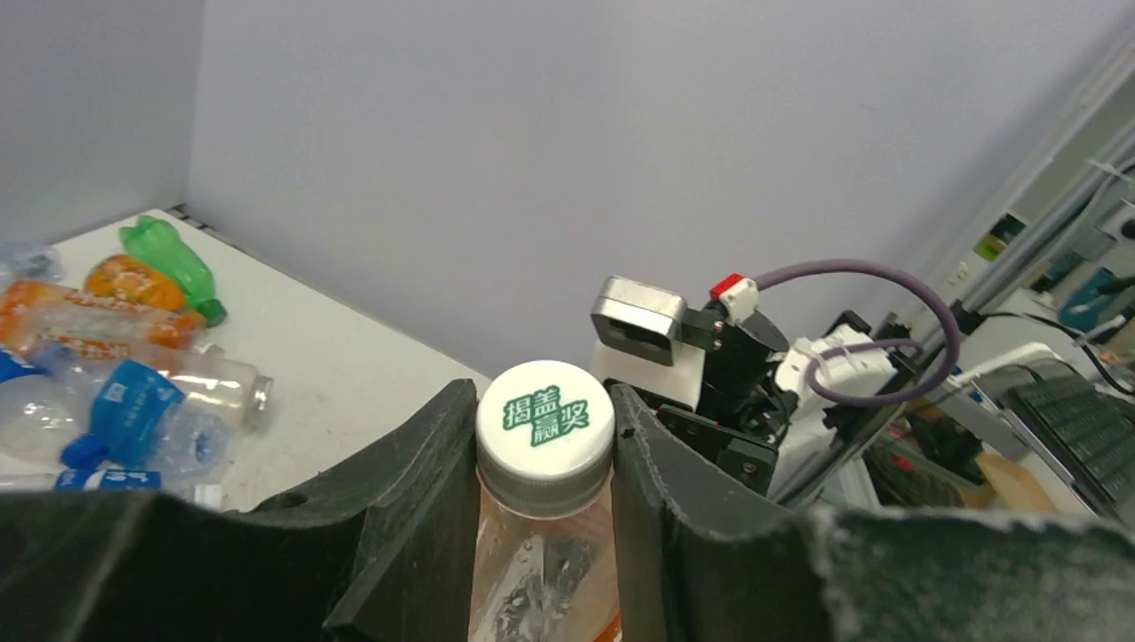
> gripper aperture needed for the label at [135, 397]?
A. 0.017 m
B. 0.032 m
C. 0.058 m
C
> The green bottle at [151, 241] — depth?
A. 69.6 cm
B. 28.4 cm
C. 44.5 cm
A
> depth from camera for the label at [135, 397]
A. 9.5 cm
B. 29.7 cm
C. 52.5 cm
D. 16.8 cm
C
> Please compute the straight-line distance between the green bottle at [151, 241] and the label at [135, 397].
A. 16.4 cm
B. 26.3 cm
B
